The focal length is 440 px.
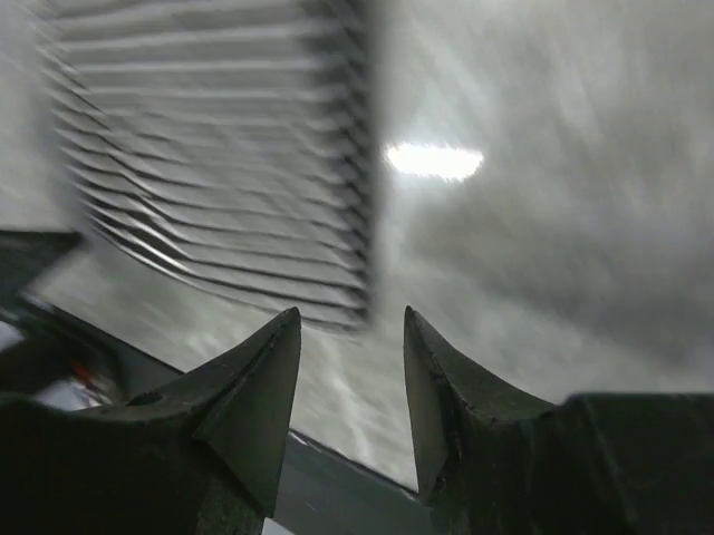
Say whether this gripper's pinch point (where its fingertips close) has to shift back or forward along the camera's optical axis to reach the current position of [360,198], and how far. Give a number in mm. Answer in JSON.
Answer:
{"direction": "forward", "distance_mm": 26}

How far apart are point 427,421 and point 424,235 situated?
0.087m

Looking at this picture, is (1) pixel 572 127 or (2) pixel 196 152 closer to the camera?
(1) pixel 572 127

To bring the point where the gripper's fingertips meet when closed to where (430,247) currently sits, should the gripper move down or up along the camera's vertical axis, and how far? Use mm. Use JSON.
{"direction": "up", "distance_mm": 25}

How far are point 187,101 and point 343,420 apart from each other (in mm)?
185

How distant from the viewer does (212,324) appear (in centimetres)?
28.2

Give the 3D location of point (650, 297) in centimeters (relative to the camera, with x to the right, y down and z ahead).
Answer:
(8.7, 1.0, 13.2)

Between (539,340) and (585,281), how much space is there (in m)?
0.030

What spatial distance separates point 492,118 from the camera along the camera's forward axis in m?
0.135

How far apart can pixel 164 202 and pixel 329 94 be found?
0.139m

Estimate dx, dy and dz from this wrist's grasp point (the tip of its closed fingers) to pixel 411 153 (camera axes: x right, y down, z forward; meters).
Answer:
(0.021, -0.058, 0.006)

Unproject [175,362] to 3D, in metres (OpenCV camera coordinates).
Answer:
(-0.147, 0.076, 0.338)

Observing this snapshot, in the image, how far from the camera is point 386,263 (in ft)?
0.597

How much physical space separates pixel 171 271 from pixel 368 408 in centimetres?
15.4

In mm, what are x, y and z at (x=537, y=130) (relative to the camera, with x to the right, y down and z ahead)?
(51, -40, 129)

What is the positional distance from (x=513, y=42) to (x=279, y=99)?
0.306 ft

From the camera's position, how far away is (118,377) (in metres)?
0.407

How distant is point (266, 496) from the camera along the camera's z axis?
0.103m

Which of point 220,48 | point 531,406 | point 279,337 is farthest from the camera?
point 220,48

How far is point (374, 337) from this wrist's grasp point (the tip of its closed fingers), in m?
0.058

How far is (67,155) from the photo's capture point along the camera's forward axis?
291mm

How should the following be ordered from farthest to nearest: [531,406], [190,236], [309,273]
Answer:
[190,236]
[309,273]
[531,406]

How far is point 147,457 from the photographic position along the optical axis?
0.050m

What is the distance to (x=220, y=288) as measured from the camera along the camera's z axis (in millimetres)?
259

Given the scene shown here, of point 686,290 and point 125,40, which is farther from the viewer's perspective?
point 125,40

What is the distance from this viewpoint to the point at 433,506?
86 millimetres

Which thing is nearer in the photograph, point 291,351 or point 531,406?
point 531,406
